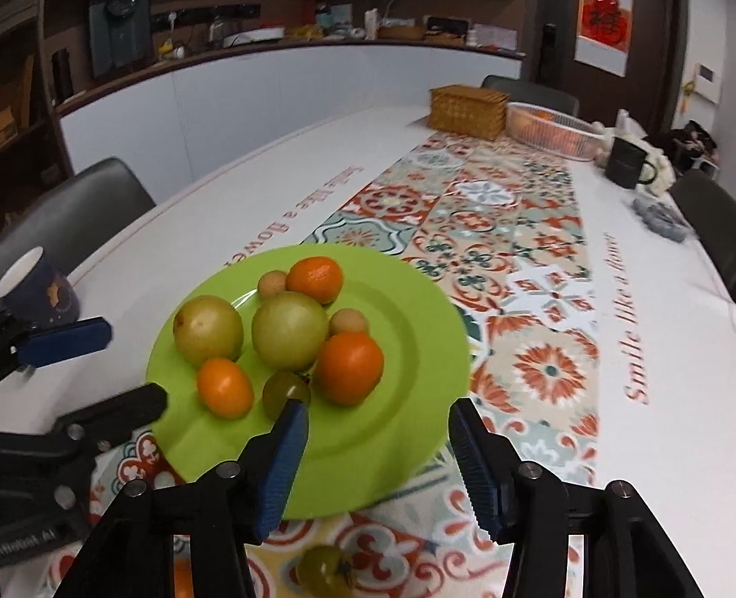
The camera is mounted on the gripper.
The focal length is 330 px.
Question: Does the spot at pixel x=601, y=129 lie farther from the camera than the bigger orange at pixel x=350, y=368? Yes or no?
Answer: Yes.

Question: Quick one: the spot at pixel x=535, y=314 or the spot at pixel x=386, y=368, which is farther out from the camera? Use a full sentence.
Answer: Of the spot at pixel x=386, y=368 and the spot at pixel x=535, y=314, the camera is farther from the spot at pixel x=535, y=314.

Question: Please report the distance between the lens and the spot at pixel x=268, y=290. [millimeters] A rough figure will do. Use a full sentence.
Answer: The camera is separated from the spot at pixel x=268, y=290 by 245 mm.

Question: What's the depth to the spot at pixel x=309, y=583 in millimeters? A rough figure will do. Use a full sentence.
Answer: The depth at the spot at pixel x=309, y=583 is 107 mm.

